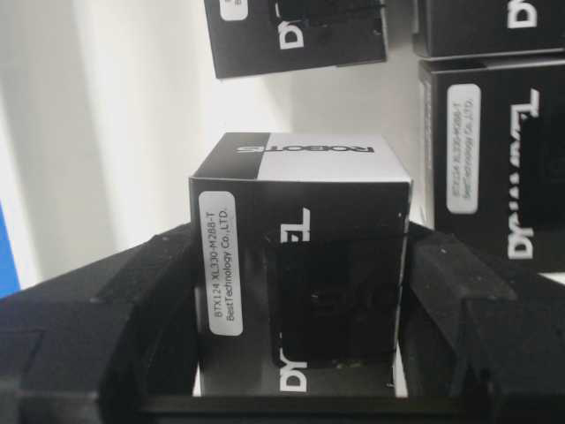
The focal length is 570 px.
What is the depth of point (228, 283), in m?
0.124
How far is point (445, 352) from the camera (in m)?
0.116
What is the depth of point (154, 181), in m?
0.230
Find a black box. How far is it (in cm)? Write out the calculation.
Pixel: (301, 215)
Opposite edges: (202, 263), (403, 265)
Apparent size = √((403 - 202)² + (265 - 263)²) = 201 px
Actual size ≈ 4.3 cm
Depth = focal length · actual size / apparent size = 570 · 4.3 / 201 = 12.2 cm
